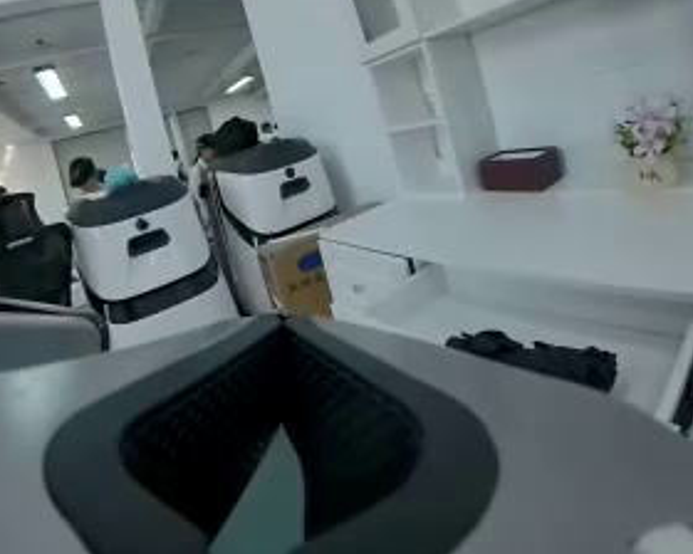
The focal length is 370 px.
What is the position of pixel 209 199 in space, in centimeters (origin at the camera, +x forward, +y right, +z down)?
(189.6, -73.3, -39.0)

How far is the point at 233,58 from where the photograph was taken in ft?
12.083

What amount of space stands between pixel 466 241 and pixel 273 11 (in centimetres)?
185.1

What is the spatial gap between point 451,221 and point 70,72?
3991 millimetres

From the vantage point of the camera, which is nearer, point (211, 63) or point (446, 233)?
point (446, 233)

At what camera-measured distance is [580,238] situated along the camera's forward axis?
0.693 metres

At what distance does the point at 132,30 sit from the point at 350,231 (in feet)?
6.290

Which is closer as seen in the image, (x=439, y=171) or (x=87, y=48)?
(x=439, y=171)

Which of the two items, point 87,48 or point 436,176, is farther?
point 87,48

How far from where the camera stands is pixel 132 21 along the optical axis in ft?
5.471

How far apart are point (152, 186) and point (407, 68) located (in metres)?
1.106

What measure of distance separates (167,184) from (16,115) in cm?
409.6

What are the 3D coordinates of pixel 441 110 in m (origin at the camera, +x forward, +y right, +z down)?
(1.015, 0.293, -0.469)

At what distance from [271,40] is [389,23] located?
125.7 cm

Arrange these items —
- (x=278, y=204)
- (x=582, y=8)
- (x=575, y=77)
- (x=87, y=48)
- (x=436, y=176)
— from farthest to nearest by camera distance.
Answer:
(x=87, y=48)
(x=278, y=204)
(x=436, y=176)
(x=575, y=77)
(x=582, y=8)

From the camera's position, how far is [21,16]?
62.49 inches

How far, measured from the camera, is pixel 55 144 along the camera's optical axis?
385.9 centimetres

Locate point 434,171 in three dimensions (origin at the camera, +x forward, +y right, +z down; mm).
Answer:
(1402, 345, -387)

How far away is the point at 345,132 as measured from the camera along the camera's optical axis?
177.7 cm

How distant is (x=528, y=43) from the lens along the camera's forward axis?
91.9 cm

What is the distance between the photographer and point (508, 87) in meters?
1.047

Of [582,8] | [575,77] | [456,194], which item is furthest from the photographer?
[456,194]

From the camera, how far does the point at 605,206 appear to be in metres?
0.767
